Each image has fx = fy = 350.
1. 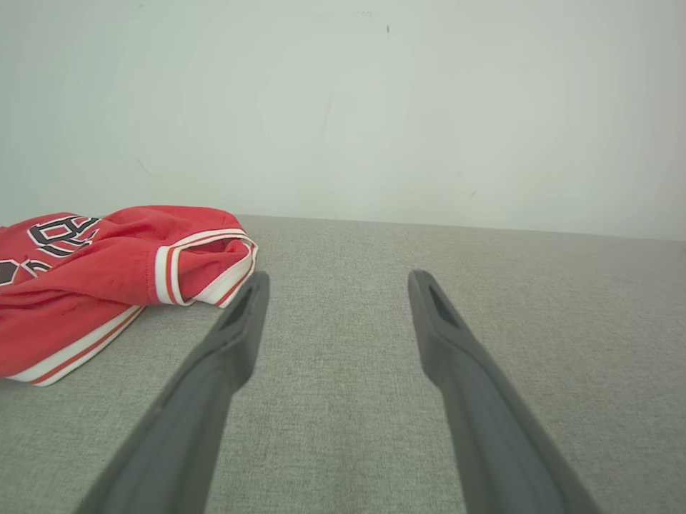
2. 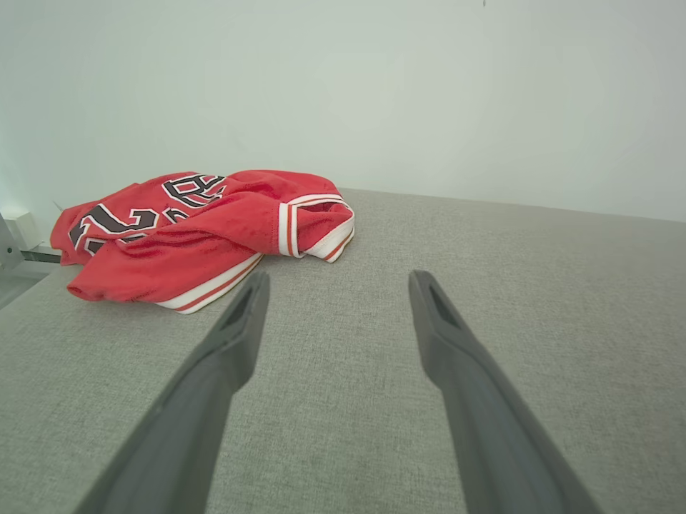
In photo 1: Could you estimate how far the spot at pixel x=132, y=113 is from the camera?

57 centimetres

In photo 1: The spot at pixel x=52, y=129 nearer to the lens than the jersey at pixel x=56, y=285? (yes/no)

no

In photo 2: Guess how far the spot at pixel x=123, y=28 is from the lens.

60 centimetres

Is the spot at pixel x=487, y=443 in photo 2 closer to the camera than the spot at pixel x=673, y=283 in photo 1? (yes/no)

yes

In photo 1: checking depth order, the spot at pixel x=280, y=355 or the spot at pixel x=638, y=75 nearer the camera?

the spot at pixel x=280, y=355

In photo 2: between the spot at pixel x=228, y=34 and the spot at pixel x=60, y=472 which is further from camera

the spot at pixel x=228, y=34

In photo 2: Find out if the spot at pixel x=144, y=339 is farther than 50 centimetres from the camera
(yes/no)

no

